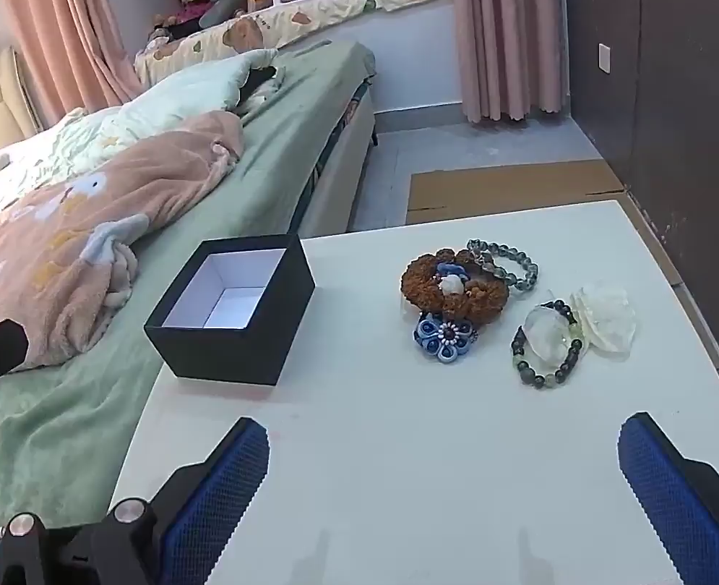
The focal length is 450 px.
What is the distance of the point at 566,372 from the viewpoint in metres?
0.272

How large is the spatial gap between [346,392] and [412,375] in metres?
0.050

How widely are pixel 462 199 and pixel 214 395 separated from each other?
3.760ft

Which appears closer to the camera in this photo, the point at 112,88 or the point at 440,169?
the point at 440,169

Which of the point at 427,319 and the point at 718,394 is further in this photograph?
the point at 427,319

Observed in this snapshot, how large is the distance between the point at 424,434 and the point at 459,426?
2.3cm

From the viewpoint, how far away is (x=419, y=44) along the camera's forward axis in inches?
63.87

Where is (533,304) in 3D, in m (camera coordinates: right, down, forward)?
(0.137, 0.009, 0.333)

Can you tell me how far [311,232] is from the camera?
877mm

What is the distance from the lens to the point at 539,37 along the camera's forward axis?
1.411 m

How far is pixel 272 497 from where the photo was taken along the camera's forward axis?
0.865 ft

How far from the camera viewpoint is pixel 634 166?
107.3cm

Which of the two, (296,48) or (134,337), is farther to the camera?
(296,48)

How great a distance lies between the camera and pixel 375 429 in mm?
287

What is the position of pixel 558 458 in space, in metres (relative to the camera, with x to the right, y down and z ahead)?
(0.115, 0.100, 0.232)

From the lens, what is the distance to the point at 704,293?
75.0cm

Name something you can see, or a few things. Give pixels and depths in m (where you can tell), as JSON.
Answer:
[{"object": "grey bead bracelet", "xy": [508, 262]}, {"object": "brown bead bracelet", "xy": [454, 291]}, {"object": "dark-green bead bracelet", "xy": [548, 352]}, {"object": "small white table", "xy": [443, 482], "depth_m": 0.244}]

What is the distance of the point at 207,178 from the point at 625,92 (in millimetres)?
1146
